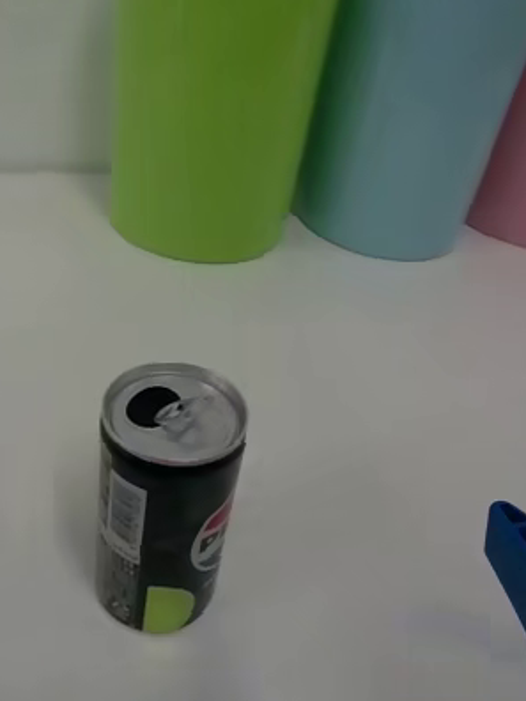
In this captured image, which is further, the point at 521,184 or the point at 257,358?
the point at 521,184

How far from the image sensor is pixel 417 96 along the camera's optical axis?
50.9cm

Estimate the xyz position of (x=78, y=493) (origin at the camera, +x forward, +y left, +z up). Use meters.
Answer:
(0.333, 0.089, -0.069)

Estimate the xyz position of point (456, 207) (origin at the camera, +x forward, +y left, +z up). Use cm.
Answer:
(58.2, -16.0, 11.9)

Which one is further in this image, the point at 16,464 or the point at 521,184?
the point at 521,184

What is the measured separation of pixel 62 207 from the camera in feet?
1.890

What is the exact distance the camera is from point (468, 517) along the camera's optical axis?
361 millimetres

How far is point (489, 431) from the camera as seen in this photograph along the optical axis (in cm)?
42.3

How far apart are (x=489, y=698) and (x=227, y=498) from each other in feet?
0.453

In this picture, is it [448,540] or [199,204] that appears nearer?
[448,540]

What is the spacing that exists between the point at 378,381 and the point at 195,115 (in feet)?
0.710

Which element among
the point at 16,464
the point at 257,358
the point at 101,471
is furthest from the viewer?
the point at 257,358

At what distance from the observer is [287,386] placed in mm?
426

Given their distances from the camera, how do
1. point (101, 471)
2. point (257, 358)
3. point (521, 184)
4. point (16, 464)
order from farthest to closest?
point (521, 184)
point (257, 358)
point (16, 464)
point (101, 471)

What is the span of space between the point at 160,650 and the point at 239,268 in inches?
12.71

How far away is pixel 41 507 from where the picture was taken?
1.060 feet

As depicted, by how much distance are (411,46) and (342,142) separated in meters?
0.091

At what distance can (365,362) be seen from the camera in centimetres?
46.2

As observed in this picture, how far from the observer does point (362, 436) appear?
40.0 centimetres

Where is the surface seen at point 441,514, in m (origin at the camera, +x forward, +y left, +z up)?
(0.361, -0.091, -0.083)

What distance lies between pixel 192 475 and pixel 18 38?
46.9 centimetres

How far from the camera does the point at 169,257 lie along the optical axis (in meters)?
0.536

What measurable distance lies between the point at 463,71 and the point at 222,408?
1.185 ft
